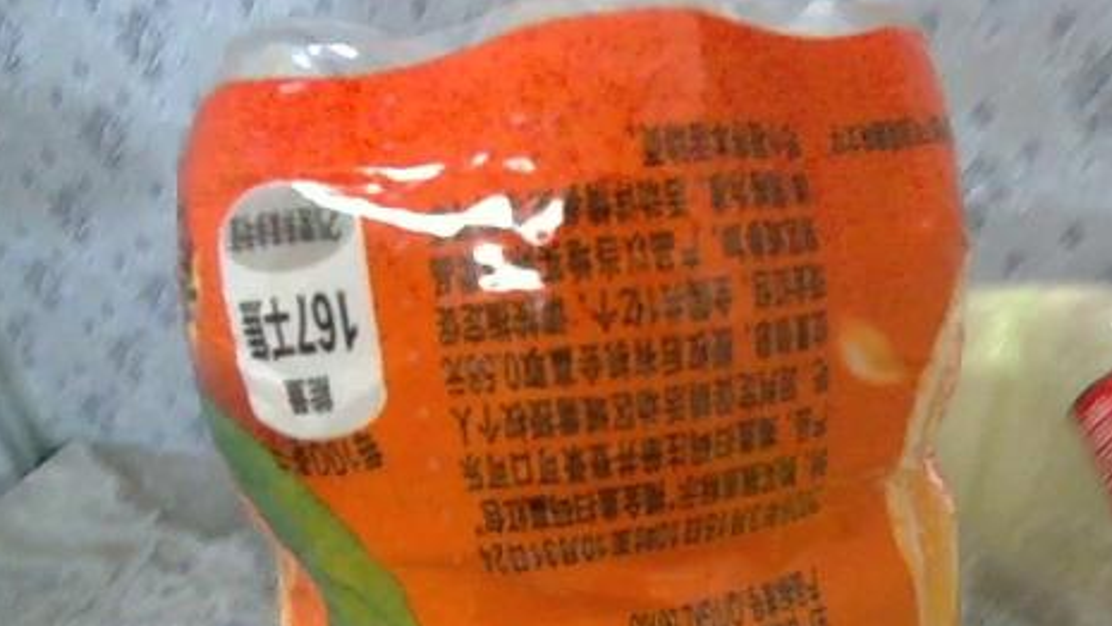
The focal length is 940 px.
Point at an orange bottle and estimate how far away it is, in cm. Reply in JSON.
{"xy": [575, 307], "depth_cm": 5.5}
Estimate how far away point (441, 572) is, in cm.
5.9
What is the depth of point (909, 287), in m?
0.065
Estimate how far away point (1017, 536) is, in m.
0.471
